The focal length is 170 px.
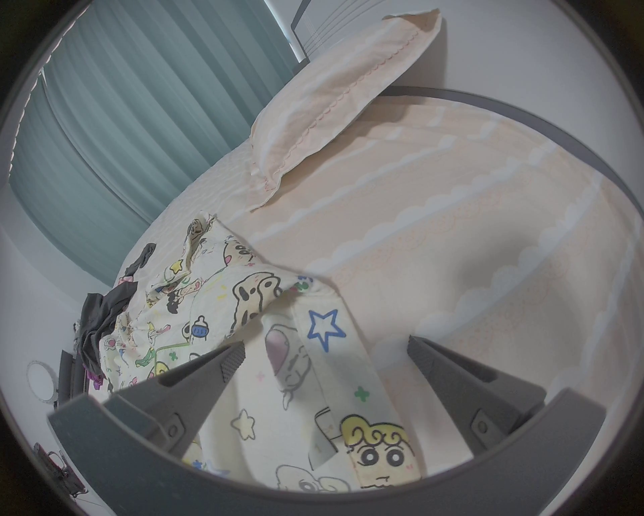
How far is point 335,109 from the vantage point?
0.203 metres

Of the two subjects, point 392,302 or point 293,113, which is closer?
point 392,302

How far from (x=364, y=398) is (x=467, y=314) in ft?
0.239

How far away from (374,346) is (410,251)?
0.220 ft

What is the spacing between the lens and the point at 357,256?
0.423 feet

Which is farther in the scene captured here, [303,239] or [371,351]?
[303,239]

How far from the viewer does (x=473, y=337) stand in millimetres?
70

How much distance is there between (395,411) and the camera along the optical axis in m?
0.067

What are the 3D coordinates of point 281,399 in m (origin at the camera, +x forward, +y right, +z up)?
(0.077, -0.022, -0.076)

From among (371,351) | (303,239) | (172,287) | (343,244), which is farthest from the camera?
(172,287)

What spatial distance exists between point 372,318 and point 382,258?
43 millimetres

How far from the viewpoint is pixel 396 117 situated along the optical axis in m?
0.232

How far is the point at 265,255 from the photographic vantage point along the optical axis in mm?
170

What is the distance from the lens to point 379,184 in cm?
16.4

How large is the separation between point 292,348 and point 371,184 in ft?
0.536

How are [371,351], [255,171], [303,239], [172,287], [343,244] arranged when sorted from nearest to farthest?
[371,351] → [343,244] → [303,239] → [172,287] → [255,171]

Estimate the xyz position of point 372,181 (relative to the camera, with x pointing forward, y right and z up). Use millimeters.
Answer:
(171, 54, 81)

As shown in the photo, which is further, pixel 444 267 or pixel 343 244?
pixel 343 244

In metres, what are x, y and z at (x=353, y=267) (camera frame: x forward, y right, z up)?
(0.125, 0.023, -0.006)

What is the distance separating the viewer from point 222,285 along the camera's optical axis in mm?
126

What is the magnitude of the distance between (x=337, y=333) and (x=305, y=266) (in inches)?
2.52

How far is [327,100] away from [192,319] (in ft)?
1.014

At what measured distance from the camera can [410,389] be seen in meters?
0.071
